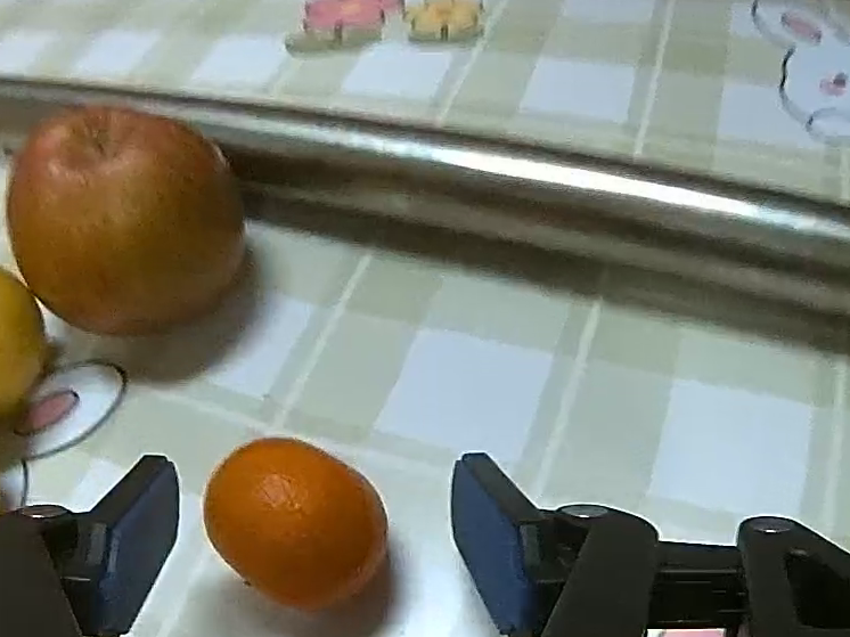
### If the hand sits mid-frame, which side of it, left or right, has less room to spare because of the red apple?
left

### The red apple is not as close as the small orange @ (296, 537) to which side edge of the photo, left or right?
right

